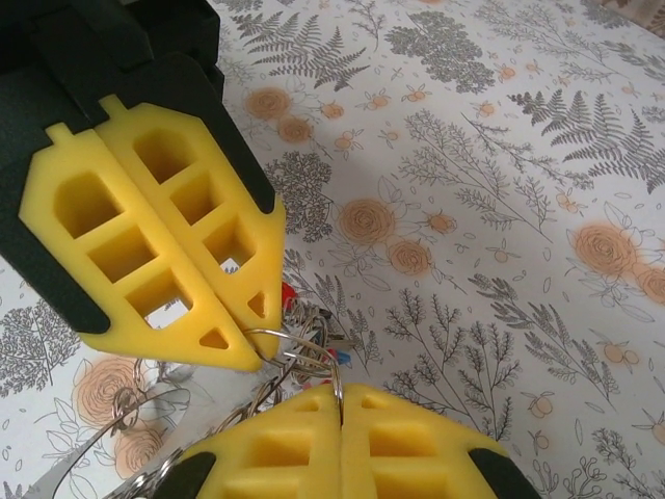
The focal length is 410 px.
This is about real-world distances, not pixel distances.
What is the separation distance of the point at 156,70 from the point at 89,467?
0.733 feet

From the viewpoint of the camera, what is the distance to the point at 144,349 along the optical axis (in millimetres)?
82

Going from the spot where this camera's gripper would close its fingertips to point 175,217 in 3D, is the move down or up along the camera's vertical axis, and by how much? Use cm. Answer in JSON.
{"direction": "up", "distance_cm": 4.2}

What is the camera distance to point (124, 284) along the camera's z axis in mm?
80

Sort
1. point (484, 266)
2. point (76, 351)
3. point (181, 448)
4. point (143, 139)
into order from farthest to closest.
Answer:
point (484, 266) → point (76, 351) → point (181, 448) → point (143, 139)

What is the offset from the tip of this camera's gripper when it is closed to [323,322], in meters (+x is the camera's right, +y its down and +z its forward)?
(-0.008, 0.009, 0.155)

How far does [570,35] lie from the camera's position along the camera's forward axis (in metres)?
0.416

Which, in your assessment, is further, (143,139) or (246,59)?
(246,59)

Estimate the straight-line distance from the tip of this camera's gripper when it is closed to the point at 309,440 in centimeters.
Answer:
2.5

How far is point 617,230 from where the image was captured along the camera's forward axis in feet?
0.977

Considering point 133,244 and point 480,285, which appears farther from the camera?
point 480,285

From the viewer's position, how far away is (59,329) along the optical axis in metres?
0.252

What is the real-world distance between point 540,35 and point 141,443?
1.625ft

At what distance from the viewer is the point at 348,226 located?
0.965ft

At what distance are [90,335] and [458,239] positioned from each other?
0.253 metres

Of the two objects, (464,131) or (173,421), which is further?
(464,131)

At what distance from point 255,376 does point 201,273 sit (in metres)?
0.169

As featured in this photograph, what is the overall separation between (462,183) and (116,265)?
278 mm

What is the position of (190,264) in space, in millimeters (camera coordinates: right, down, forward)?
(-31, 3, 87)

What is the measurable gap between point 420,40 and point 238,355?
40.6cm

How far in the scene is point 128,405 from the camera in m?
0.231

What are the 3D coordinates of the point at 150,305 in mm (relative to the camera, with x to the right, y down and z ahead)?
(-42, 13, 92)

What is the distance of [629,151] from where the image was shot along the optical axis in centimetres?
33.7

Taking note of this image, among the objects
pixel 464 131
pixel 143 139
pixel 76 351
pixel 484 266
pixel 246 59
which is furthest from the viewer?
pixel 246 59

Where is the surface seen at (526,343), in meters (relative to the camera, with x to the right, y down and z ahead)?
(0.120, 0.059, 0.254)

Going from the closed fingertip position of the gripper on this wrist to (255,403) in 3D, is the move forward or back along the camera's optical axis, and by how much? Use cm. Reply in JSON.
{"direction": "forward", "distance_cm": 12.5}

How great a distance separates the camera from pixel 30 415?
227mm
